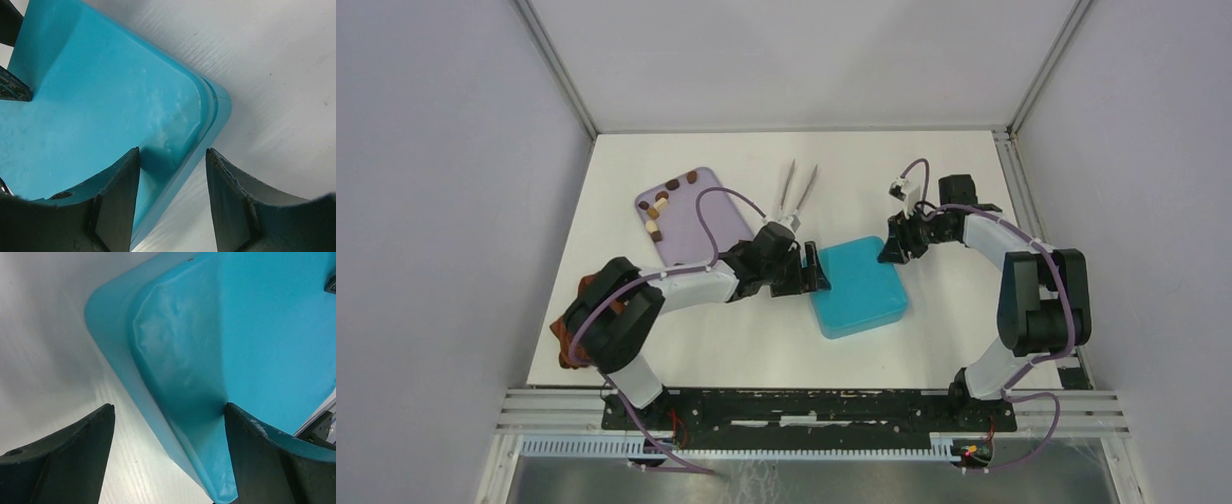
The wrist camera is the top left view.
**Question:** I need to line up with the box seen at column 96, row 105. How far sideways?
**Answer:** Left: 56 mm.

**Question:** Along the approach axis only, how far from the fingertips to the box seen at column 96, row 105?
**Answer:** 35 mm.

